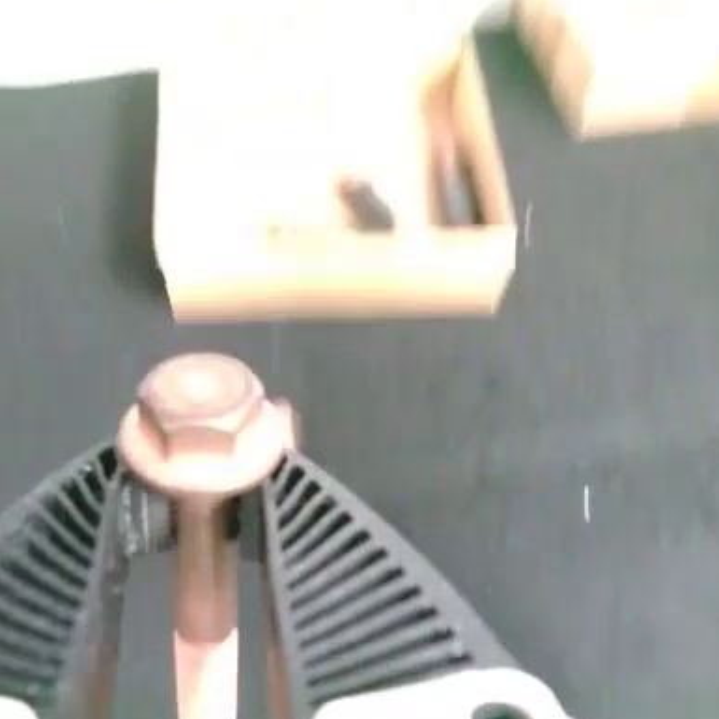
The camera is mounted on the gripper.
Q: Please determine how far apart the copper bolt at (202,436) and the cardboard box at (260,129) are. [mm]
A: 377mm
Q: is the cardboard box at (260,129) over 300mm wide
Answer yes or no.
A: No
